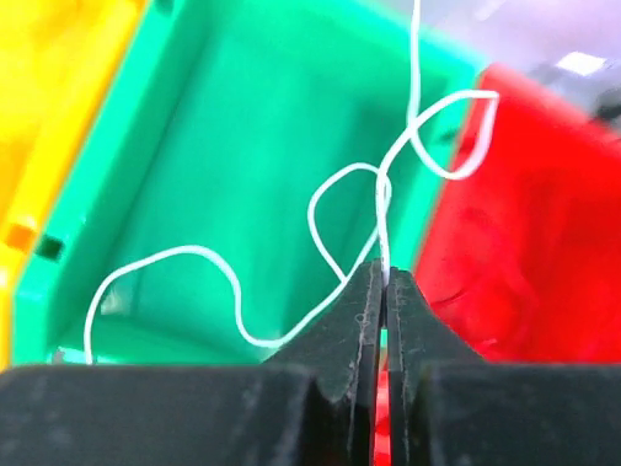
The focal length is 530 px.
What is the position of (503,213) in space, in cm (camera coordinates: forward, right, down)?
(28.9, 11.0, -1.1)

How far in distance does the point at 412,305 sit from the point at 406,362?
0.030 metres

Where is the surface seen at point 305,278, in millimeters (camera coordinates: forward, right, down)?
(271, -1, 23)

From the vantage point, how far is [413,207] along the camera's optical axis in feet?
0.662

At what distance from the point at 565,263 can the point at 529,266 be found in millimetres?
20

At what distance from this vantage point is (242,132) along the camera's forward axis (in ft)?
0.872

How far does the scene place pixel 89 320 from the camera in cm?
21.9

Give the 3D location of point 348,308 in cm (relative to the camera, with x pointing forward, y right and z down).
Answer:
(11.0, 0.8, 1.5)

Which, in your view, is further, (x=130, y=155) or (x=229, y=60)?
(x=229, y=60)

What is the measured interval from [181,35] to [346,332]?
0.151 meters

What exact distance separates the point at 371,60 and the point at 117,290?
153 mm

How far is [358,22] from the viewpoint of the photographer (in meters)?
0.201

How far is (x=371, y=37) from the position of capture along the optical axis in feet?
0.669

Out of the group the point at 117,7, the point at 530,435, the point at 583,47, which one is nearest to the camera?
the point at 530,435

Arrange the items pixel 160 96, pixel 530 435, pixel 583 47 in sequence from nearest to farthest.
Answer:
pixel 530 435
pixel 160 96
pixel 583 47

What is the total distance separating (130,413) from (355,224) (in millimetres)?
240

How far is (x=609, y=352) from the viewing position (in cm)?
23.1

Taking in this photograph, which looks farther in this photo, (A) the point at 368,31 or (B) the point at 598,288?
(B) the point at 598,288

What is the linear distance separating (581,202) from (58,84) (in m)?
0.265

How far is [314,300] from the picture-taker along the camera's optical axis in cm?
27.2

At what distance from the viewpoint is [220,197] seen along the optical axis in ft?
0.866

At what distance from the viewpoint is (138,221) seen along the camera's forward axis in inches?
10.10

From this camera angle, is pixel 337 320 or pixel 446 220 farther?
pixel 446 220
